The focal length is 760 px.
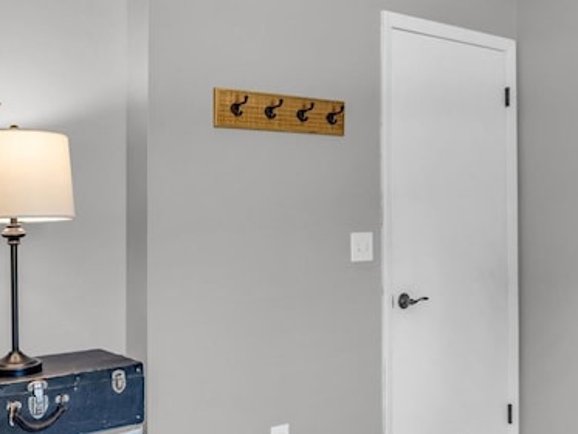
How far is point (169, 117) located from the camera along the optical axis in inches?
97.6

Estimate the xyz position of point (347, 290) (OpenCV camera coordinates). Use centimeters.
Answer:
(23, 28, 290)

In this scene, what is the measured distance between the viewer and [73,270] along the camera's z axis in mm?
2387

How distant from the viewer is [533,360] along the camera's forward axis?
3455mm

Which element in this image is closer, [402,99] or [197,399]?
[197,399]

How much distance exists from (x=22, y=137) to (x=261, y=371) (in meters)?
1.21

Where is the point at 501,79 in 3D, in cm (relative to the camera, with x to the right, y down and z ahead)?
(97, -62, 350)

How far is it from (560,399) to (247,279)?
1649 mm

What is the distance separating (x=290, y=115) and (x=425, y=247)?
2.89 ft

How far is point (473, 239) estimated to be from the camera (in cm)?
338

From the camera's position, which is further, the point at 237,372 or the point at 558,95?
the point at 558,95

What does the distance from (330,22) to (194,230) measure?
3.19ft

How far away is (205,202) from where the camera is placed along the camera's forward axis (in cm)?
255

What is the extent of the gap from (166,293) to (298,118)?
0.80 m

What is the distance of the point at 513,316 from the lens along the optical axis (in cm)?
350

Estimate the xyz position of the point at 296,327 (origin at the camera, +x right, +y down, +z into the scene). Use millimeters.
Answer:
(28, 406, 2755)

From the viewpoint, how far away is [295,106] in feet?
9.04

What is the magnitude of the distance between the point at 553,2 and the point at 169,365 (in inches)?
91.6

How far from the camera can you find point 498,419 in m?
3.46

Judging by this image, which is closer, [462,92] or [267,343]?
[267,343]

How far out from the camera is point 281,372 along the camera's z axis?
271 centimetres
